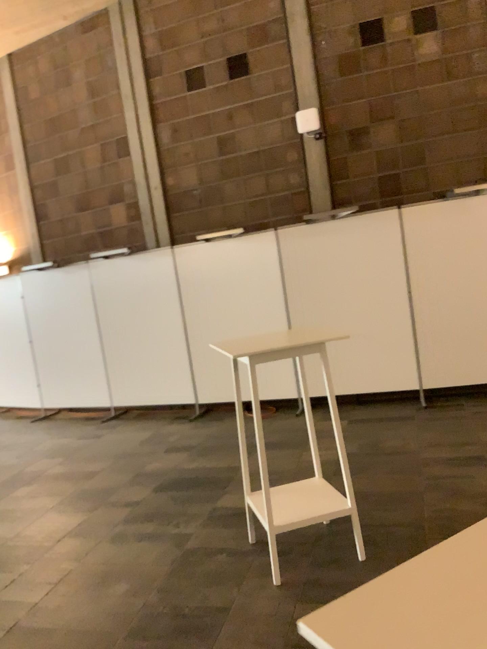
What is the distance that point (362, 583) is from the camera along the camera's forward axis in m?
2.56

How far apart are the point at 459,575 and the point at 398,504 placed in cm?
293

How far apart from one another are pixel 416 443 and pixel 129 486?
225cm

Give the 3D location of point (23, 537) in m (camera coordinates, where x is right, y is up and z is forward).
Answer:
(-1.45, -1.45, 3.60)

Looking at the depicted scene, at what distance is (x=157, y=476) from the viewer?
4336 mm

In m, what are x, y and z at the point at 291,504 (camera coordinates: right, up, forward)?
(0.26, -0.99, 2.89)

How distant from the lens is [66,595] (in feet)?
9.35

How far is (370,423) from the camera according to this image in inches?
190

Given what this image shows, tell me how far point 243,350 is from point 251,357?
7 centimetres

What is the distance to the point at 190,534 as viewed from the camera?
3.30 m

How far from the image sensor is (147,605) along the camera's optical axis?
8.71ft

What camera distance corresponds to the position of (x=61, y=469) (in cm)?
484

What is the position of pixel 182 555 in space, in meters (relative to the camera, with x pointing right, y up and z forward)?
(-0.34, -1.34, 3.07)

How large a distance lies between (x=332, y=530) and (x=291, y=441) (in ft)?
4.79

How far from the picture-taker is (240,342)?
9.72 ft

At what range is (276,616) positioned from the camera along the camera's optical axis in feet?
8.00
